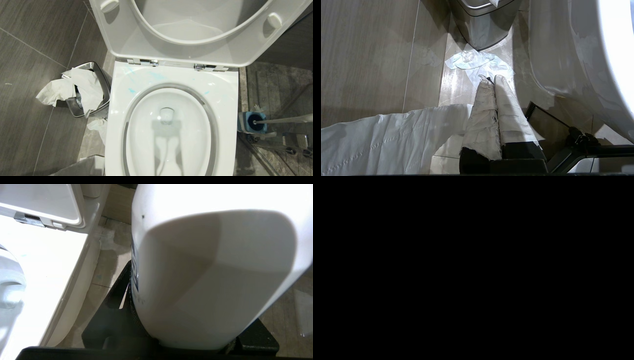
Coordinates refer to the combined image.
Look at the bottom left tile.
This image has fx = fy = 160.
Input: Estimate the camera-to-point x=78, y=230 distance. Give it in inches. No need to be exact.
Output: Depth: 14 inches.
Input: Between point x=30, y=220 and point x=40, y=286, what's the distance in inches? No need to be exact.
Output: About 5 inches, straight-line.
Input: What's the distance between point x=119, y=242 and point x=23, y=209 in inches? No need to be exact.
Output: That's roughly 23 inches.
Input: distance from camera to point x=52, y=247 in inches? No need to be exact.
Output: I'd estimate 13 inches.
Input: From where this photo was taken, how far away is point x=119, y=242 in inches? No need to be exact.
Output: Point x=119, y=242 sits about 34 inches away.
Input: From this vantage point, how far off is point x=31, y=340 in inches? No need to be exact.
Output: About 11 inches from the camera.
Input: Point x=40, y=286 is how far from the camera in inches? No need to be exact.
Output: I'd estimate 12 inches.
